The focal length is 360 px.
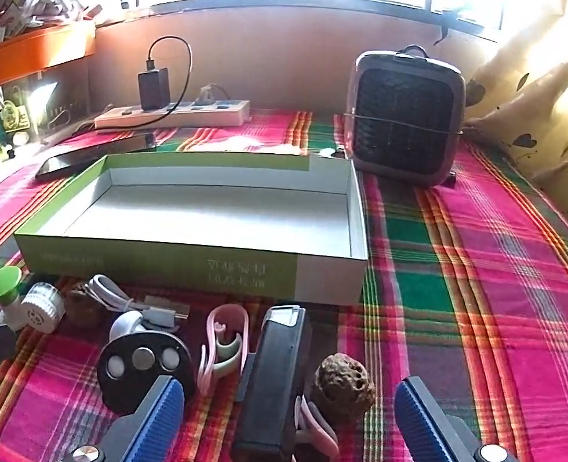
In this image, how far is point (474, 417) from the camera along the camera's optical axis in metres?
0.14

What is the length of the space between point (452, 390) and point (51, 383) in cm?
21.3

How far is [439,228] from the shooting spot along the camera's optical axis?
28.6 cm

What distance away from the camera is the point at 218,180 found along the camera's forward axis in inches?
12.79

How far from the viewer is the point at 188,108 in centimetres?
51.9

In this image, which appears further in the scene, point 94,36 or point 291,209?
point 94,36

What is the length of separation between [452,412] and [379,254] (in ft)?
0.42

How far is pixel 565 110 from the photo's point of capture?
1.494ft

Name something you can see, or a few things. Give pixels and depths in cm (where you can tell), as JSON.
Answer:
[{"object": "pink clip", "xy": [222, 350], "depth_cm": 16.1}, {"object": "small heater", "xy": [407, 118], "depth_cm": 32.1}, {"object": "white cable", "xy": [115, 291]}, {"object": "green mushroom-shaped lamp", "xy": [6, 291], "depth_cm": 16.6}]

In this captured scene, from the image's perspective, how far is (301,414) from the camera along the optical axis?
129 mm

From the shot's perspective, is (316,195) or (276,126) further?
(276,126)

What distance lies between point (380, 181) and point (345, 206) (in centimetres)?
7.4

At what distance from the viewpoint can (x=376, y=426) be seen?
5.53 inches

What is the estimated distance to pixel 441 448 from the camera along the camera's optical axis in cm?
6.8

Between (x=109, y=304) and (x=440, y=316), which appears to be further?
(x=440, y=316)

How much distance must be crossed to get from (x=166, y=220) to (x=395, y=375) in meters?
0.21

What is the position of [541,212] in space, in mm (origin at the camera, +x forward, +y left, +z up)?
(345, -302, 35)

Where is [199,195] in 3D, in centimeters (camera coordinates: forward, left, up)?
(31.3, 7.5, 3.3)
